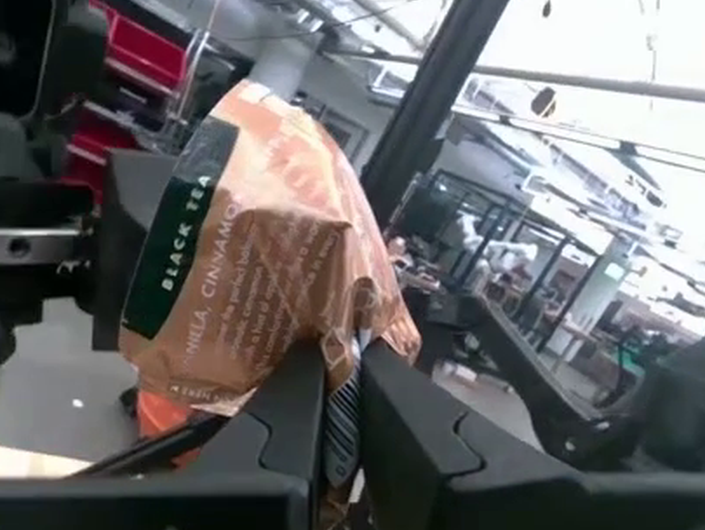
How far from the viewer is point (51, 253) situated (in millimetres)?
155

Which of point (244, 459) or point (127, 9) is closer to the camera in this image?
point (244, 459)

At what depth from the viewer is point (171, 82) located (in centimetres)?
423.0

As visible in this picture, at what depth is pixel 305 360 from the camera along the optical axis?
0.093 m

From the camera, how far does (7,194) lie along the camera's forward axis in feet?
0.490

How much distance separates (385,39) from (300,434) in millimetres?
5773

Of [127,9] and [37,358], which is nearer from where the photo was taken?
[37,358]

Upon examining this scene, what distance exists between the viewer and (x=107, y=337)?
0.503ft

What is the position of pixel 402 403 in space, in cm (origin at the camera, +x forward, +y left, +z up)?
(7.8, -0.7, -1.9)

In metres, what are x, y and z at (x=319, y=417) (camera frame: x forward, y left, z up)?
(0.075, 0.005, -0.020)

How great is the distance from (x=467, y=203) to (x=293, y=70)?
2.128 meters

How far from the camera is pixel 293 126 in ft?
0.335

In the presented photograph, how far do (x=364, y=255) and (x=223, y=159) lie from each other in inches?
1.16

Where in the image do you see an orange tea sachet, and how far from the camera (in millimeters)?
(249, 251), 97 millimeters

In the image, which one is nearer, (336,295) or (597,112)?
(336,295)

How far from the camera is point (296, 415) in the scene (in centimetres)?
7.2

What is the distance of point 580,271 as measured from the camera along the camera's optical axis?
202.22 inches

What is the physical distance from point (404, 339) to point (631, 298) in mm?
5447
